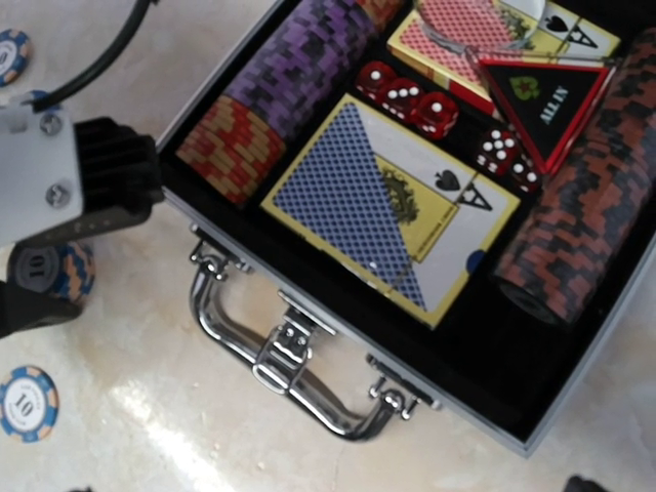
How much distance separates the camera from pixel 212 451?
9.02 inches

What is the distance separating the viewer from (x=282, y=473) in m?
0.222

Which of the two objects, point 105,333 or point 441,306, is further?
point 105,333

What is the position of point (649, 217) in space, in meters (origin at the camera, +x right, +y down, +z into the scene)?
(0.134, -0.012, 0.193)

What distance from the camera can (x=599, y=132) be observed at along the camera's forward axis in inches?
7.64

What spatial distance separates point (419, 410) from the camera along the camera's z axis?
219 millimetres

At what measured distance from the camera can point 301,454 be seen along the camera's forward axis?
0.223 metres

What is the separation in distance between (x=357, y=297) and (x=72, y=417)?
0.159m

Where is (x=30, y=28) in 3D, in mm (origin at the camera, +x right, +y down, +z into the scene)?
(-196, -146, 307)

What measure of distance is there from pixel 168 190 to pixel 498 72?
15.4 centimetres

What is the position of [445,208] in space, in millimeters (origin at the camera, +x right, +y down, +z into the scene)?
(50, -16, 211)

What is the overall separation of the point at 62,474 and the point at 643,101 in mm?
320

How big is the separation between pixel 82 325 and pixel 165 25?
0.580 ft

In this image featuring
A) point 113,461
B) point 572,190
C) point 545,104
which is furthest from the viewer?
point 113,461

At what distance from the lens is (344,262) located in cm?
21.3

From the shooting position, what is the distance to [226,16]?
0.281m

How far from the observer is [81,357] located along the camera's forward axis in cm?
24.9

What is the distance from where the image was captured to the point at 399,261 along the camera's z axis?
21.0 cm

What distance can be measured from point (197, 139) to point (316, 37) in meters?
0.068

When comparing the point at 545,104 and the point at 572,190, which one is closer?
the point at 572,190

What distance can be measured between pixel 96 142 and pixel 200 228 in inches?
2.93

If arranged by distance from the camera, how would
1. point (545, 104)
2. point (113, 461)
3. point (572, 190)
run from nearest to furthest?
1. point (572, 190)
2. point (545, 104)
3. point (113, 461)

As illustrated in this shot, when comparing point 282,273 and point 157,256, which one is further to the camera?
point 157,256
